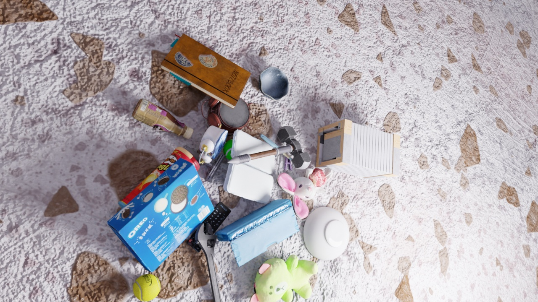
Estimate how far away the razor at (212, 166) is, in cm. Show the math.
Opposite edges: (185, 145), (209, 181)
Physical size parallel to the image plane ≈ 12.5 cm
Size in pixels = √((209 - 185)² + (181 - 145)²) = 43 px
Focal length ≈ 390 px
Depth = focal length · physical size / size in pixels = 390 · 12.5 / 43 = 113.4 cm
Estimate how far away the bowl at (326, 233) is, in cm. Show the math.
Opposite edges: (326, 206), (326, 260)
Physical size parallel to the image plane ≈ 17.8 cm
Size in pixels = 260 - 206 = 54 px
Depth = focal length · physical size / size in pixels = 390 · 17.8 / 54 = 128.6 cm
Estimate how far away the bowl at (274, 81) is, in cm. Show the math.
Opposite edges: (274, 66), (274, 99)
Physical size parallel to the image plane ≈ 10.8 cm
Size in pixels = 99 - 66 = 33 px
Depth = focal length · physical size / size in pixels = 390 · 10.8 / 33 = 127.6 cm
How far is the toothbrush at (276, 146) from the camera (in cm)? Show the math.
Opposite edges: (260, 134), (292, 159)
Physical size parallel to the image plane ≈ 12.9 cm
Size in pixels = √((292 - 260)² + (159 - 134)²) = 41 px
Depth = focal length · physical size / size in pixels = 390 · 12.9 / 41 = 122.7 cm
